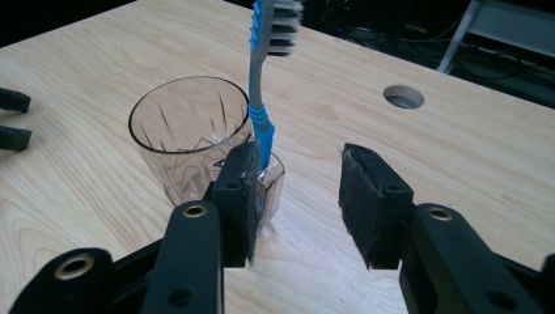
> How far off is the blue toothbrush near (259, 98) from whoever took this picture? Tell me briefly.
Measured from the camera, the blue toothbrush near (259, 98) is 134 millimetres away.
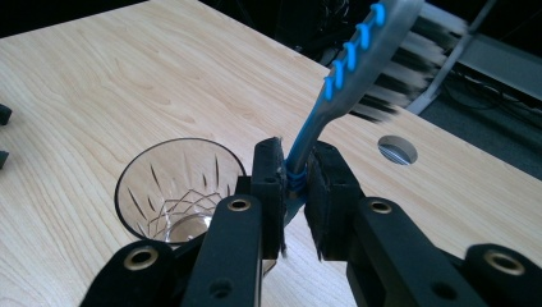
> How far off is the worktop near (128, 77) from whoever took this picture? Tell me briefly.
Measured from the camera, the worktop near (128, 77) is 394 millimetres away.
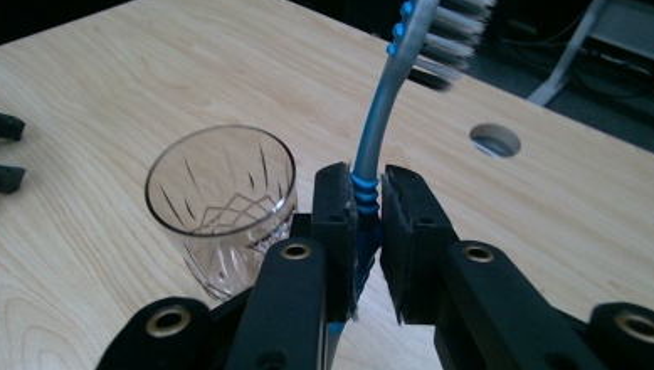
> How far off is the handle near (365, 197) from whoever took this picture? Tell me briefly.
Measured from the camera, the handle near (365, 197) is 95 millimetres away.
